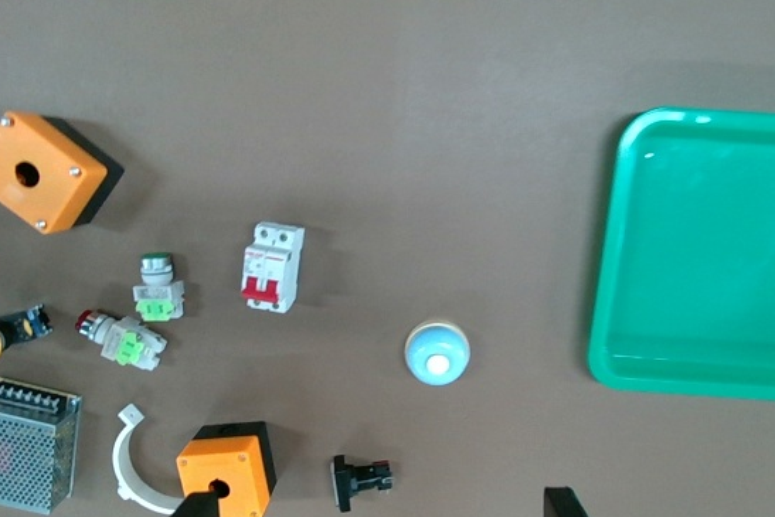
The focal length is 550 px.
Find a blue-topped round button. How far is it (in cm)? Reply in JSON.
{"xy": [438, 353], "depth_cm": 52.3}
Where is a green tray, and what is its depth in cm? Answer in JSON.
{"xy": [734, 282], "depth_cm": 53.2}
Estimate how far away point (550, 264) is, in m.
0.534
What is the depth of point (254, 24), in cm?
48.3
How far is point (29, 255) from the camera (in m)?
0.544
